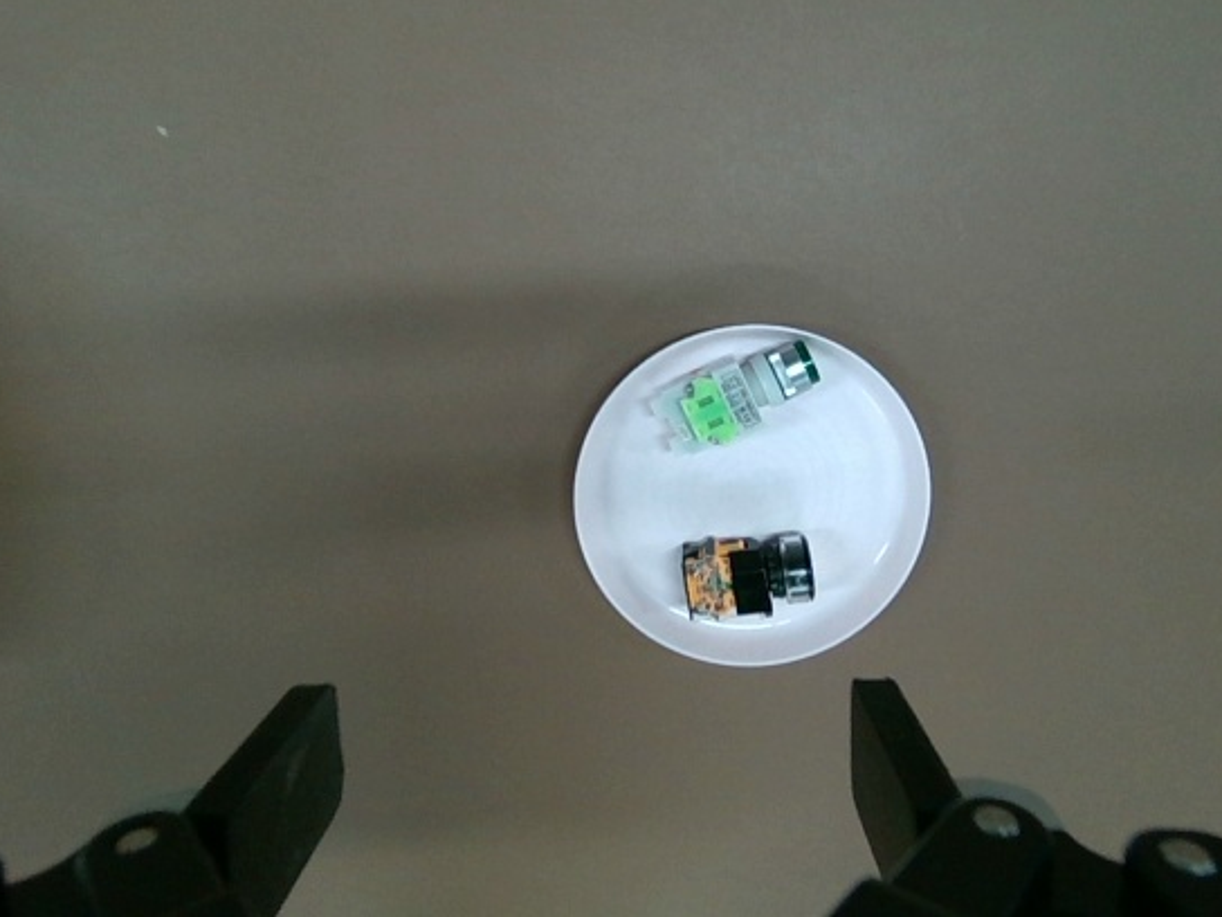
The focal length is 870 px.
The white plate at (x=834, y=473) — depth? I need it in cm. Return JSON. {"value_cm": 46.0}
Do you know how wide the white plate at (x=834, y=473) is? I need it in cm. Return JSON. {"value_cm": 18.4}
